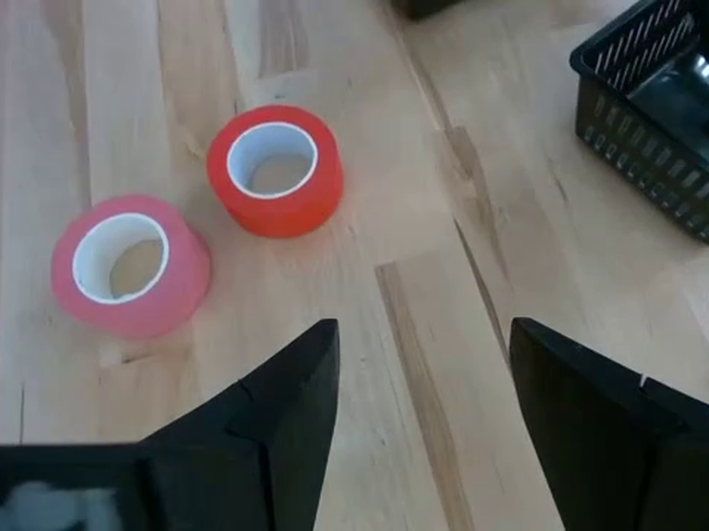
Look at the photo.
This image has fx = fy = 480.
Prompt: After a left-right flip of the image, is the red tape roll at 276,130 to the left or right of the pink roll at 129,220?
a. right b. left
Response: b

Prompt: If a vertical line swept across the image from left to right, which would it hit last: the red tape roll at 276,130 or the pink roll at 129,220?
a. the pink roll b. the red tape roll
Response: b

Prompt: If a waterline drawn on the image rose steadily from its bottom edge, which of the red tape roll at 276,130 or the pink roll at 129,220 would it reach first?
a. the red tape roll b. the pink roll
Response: b

